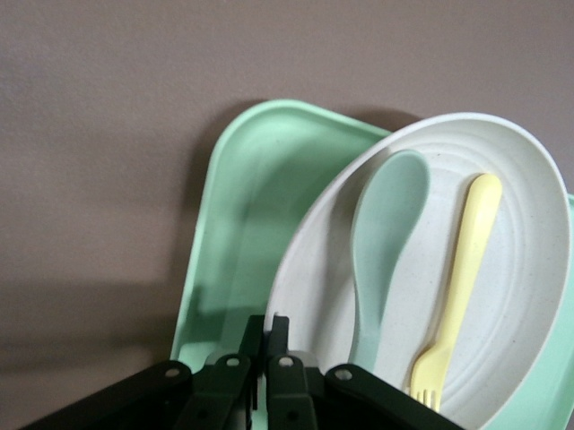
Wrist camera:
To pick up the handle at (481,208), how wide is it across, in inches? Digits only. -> 0.5
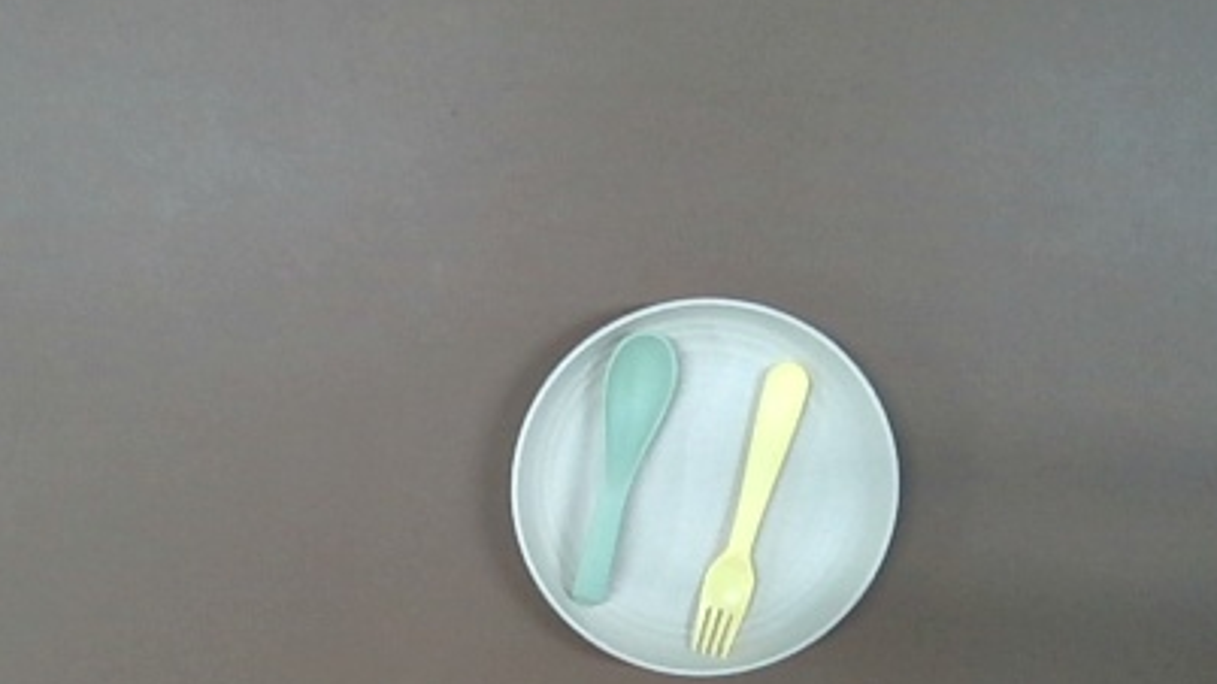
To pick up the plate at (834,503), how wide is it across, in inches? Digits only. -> 8.0
